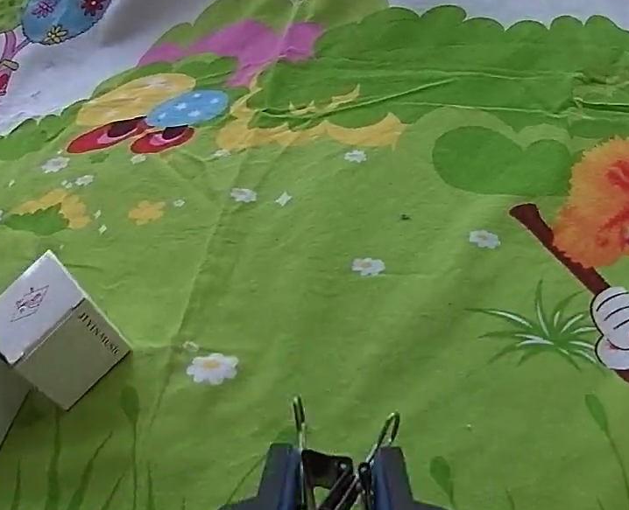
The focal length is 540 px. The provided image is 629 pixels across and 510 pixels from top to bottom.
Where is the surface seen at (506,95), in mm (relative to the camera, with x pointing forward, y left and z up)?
(277, -105, 91)

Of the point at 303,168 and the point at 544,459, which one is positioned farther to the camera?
the point at 303,168

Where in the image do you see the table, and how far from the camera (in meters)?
[416, 319], 0.204 meters

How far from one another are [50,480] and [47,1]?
1.437 feet

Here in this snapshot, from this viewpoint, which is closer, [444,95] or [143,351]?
[143,351]

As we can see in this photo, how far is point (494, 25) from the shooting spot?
12.16 inches

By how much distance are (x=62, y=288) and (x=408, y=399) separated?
0.448 ft

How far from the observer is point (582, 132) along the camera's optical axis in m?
0.25

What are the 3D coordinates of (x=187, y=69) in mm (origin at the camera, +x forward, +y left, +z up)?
(360, 89, 133)

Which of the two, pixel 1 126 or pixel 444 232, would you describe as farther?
pixel 1 126

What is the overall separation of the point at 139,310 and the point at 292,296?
0.07 meters

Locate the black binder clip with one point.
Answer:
[329,493]

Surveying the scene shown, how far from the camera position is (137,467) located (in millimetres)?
184

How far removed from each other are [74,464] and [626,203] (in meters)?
0.27

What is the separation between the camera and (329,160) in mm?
268

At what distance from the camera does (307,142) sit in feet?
0.93

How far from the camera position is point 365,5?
1.118 feet

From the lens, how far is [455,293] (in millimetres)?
208

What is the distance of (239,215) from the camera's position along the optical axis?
25.8cm
